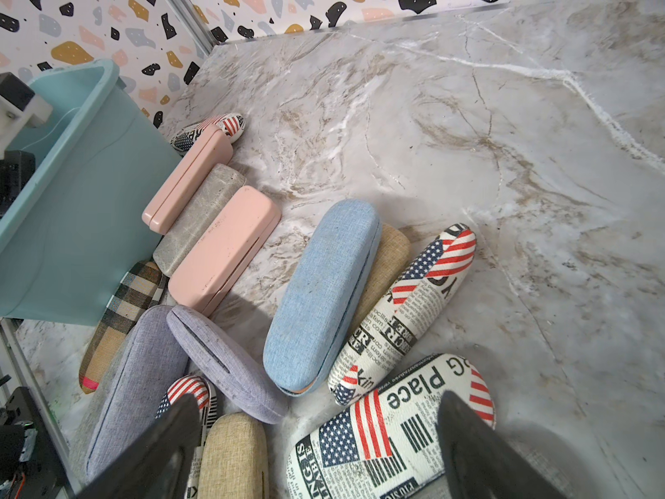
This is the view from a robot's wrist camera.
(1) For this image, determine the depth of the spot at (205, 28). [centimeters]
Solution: It's roughly 65.8 cm from the lens.
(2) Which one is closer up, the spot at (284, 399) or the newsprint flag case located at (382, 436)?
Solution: The newsprint flag case located at (382, 436) is closer.
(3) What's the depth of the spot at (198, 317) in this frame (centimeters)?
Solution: The depth is 27.0 cm.
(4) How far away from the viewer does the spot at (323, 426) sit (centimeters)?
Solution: 21.1 cm from the camera.
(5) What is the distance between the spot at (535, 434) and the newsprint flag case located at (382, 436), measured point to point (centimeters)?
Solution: Around 10.2 cm, point to point.
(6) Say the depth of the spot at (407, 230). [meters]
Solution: 0.289 m, roughly.
